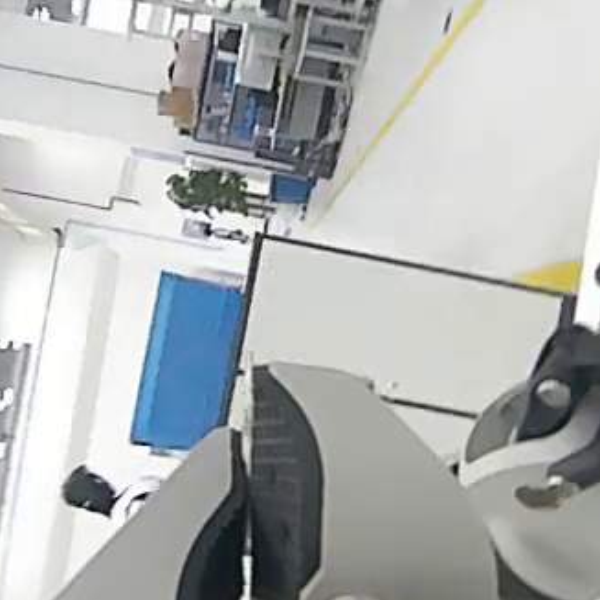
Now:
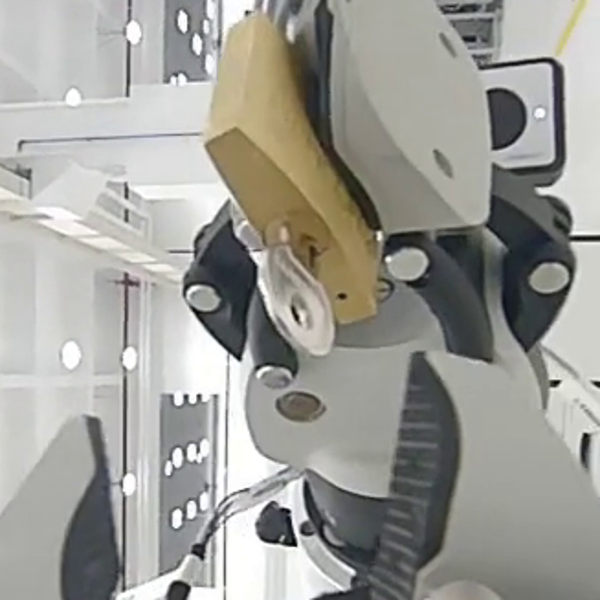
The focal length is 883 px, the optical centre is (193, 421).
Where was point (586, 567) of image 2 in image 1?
moved
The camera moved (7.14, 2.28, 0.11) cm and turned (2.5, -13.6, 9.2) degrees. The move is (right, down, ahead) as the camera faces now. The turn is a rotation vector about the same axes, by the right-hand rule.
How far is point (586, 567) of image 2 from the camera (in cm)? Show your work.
In image 1: it moved, so can't triangulate
Depth by eye ≈ 10.7 cm
